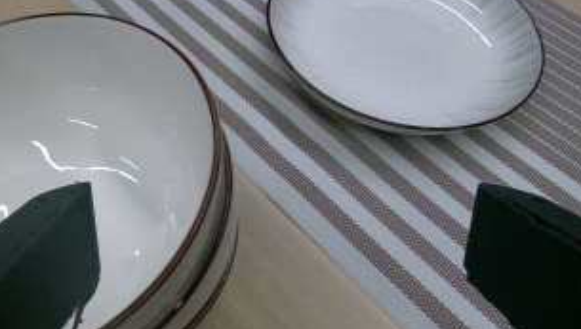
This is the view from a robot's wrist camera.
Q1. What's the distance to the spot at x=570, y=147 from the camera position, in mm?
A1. The spot at x=570, y=147 sits about 290 mm away.

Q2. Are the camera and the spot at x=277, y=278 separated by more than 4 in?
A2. yes

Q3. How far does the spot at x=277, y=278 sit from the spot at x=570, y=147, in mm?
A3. I get 213 mm.

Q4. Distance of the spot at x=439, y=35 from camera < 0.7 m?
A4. yes

